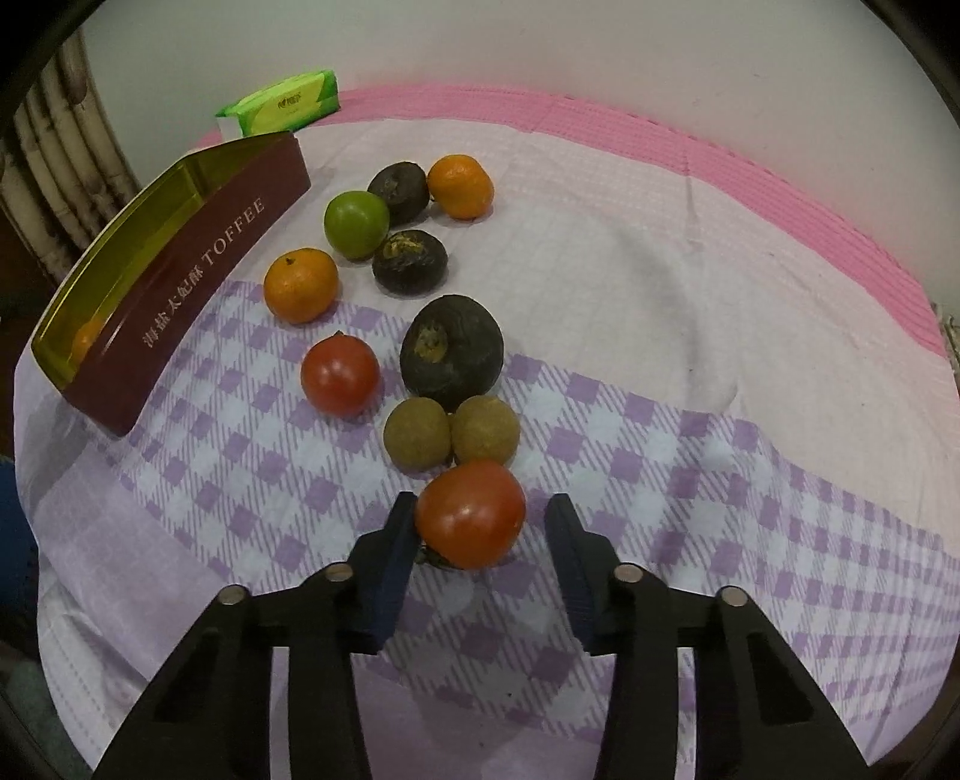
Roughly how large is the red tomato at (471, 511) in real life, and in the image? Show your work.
Real span ≈ 3.2 cm
Opposite edges: (440, 554), (504, 468)
Apparent span = √((504 - 440)² + (554 - 468)²) = 107 px
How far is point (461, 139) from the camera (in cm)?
25.5
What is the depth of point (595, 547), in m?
0.086
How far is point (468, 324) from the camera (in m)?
0.126
